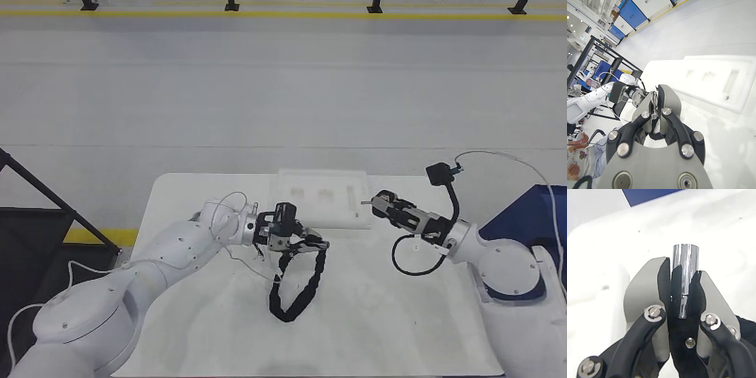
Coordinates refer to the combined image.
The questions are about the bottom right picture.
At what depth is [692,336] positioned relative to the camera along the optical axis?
11.0 centimetres

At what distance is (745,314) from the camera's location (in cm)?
25.8

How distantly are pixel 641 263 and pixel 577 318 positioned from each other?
0.16m

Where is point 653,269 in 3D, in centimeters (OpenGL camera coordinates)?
(-0.5, 0.9, -11.9)

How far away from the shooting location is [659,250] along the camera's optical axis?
1.334 feet

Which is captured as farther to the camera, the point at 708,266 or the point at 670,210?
the point at 670,210

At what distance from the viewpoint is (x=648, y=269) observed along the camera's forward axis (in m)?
0.12

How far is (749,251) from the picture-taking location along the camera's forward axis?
32.3cm

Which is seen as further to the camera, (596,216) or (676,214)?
(596,216)

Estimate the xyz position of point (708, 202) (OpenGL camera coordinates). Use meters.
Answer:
(0.126, 0.216, -0.459)

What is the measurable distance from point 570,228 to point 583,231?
1.62 meters

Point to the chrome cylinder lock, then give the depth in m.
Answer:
(686, 261), 0.125 m

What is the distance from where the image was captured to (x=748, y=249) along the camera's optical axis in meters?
0.33

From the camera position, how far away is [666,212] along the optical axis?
0.49 meters

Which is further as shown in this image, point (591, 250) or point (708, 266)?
point (591, 250)

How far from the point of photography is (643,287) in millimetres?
107

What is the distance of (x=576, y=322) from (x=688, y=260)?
265 millimetres

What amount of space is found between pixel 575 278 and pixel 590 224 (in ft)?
0.89
